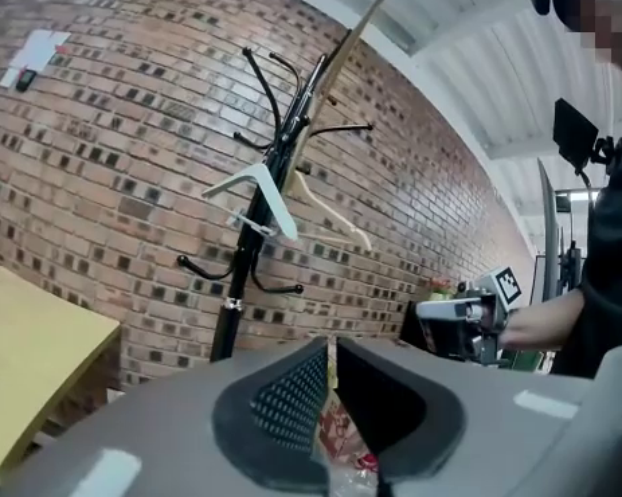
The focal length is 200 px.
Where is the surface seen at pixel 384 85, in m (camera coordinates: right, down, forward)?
(0.423, -0.969, 0.951)

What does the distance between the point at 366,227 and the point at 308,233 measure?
0.994 ft

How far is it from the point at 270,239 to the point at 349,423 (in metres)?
0.654

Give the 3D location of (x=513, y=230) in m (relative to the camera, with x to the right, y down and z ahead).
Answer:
(2.907, -0.230, 2.131)

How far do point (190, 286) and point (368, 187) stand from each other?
86.5cm

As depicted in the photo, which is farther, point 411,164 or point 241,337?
point 411,164

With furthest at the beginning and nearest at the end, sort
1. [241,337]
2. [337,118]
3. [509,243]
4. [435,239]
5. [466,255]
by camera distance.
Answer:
[509,243] → [466,255] → [435,239] → [337,118] → [241,337]

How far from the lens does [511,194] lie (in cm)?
204.7

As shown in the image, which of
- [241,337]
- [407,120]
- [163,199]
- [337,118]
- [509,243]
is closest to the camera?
[163,199]

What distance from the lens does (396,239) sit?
3.406ft

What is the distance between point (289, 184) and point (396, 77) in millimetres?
1238

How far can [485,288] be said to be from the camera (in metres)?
0.256

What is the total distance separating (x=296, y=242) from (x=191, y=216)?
39.0cm

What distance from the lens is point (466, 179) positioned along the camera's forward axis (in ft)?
4.522

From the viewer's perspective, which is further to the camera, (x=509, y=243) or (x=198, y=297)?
(x=509, y=243)

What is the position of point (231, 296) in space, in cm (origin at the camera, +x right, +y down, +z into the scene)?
(-17.8, 10.8, 44.3)

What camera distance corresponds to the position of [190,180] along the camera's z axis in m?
0.623

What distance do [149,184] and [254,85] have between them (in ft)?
1.795

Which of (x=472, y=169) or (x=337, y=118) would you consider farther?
(x=472, y=169)

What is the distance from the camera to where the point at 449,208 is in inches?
49.73

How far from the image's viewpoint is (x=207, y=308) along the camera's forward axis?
0.678 m

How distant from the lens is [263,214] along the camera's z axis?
454 millimetres

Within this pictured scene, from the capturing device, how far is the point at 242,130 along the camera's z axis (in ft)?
2.220
